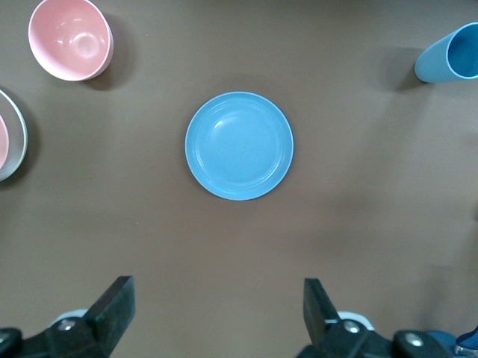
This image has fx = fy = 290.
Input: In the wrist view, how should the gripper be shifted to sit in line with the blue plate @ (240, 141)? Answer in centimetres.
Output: right: 1.3 / up: 8.8
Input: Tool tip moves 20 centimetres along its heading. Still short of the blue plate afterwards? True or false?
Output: true
